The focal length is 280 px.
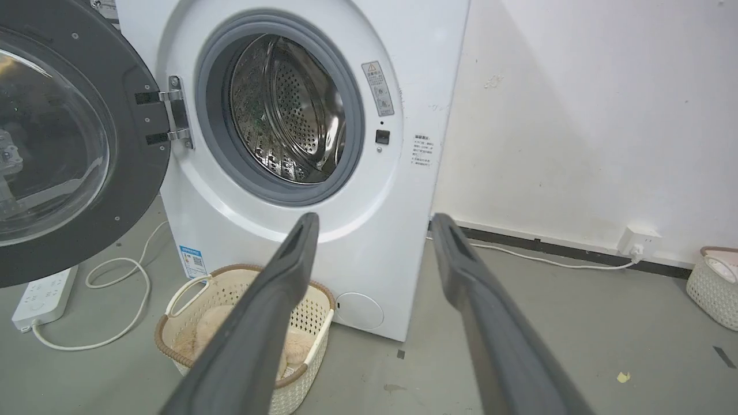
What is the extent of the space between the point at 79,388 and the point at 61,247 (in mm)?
305

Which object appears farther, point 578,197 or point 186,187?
point 578,197

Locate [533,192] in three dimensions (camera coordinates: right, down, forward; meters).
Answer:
(0.550, -0.036, 0.944)

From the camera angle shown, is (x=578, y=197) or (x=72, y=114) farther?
(x=578, y=197)

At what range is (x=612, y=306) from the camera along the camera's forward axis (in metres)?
0.801

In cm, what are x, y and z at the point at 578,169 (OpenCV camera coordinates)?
(65.8, -10.5, 87.6)

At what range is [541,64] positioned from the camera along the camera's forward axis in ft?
2.572

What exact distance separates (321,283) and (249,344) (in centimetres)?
57.9

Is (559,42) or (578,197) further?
(578,197)

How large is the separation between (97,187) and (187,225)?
218mm

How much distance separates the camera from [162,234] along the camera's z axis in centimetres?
99.2

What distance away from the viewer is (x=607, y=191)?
879mm

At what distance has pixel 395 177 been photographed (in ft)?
1.536

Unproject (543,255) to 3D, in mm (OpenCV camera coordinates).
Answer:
(626, 184, 1003)

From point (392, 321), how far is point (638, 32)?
95.1 cm

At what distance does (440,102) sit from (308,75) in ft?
1.733

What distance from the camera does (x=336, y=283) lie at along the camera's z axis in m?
0.612

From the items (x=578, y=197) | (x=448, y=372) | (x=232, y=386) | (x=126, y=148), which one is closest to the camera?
(x=232, y=386)

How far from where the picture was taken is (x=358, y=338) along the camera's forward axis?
2.217ft

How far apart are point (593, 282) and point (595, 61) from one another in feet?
2.178

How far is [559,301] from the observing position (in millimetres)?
817

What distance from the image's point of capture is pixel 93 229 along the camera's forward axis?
485 mm

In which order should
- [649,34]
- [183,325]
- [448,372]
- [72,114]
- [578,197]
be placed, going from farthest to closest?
[578,197] → [649,34] → [448,372] → [183,325] → [72,114]
